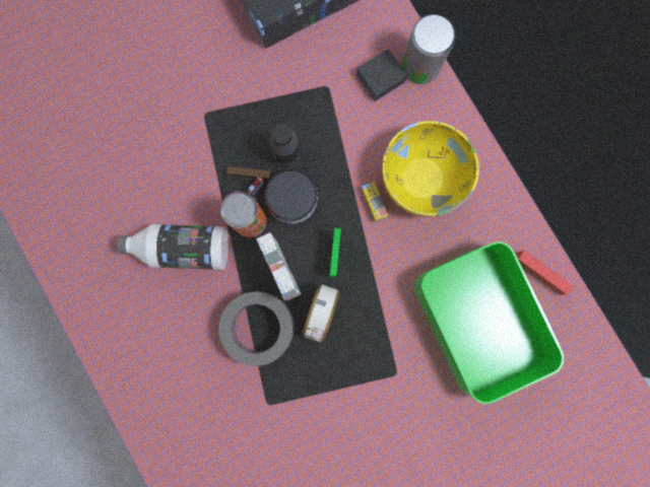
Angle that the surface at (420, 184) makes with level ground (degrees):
0
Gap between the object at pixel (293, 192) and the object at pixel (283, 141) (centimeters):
1.3
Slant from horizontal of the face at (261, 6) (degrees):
0
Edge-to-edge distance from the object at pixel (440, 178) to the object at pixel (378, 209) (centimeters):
1.8
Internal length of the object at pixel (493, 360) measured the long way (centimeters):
20.9
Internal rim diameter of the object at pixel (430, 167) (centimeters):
14.1
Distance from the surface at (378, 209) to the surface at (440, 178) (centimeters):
12.0
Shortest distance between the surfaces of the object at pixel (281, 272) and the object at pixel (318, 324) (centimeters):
2.3
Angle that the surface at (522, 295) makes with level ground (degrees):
89
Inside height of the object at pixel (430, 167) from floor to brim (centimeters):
7.5
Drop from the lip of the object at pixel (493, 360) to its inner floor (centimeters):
7.3
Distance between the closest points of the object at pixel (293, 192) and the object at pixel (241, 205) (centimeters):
0.9
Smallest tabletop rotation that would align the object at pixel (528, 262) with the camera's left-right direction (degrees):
37
